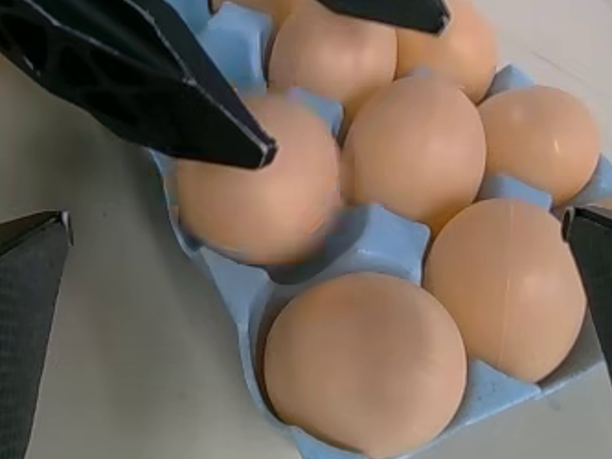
[request] how far away is the surface at (171, 403) from the camera in this shot
[reply] I'd say 18.1 centimetres.
[request] From the camera's point of view, which is nearer: the surface at (362, 259) or the surface at (587, 153)?
[reply] Going with the surface at (362, 259).
[request] Work out how far the surface at (423, 199) is from the camera's viewpoint.
[reply] 20.7 centimetres.
